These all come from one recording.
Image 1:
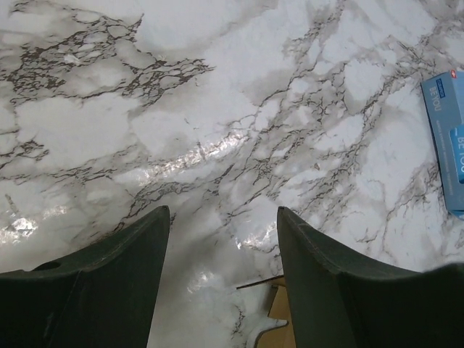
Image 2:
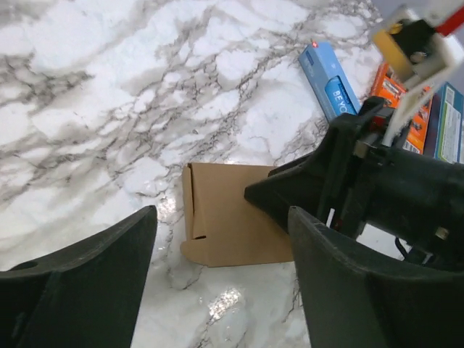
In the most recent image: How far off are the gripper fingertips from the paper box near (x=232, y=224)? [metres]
approximately 0.096 m
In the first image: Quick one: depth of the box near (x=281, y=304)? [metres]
approximately 0.204 m
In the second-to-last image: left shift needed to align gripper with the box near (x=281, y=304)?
no
